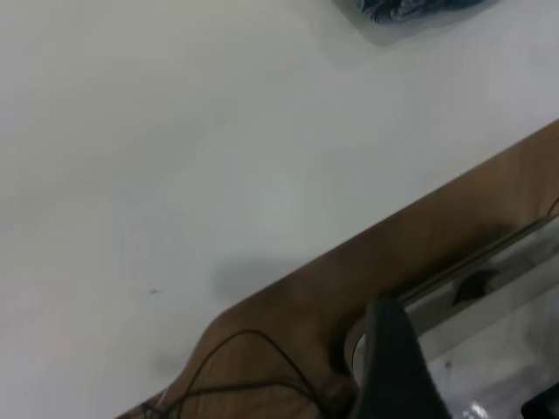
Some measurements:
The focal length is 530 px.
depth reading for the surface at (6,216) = 34.0 cm
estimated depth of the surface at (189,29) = 34.5 cm
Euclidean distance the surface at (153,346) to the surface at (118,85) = 17.3 cm
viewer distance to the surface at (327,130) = 36.1 cm
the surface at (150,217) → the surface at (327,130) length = 13.1 cm
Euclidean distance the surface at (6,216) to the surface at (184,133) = 12.3 cm
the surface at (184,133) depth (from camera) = 34.7 cm
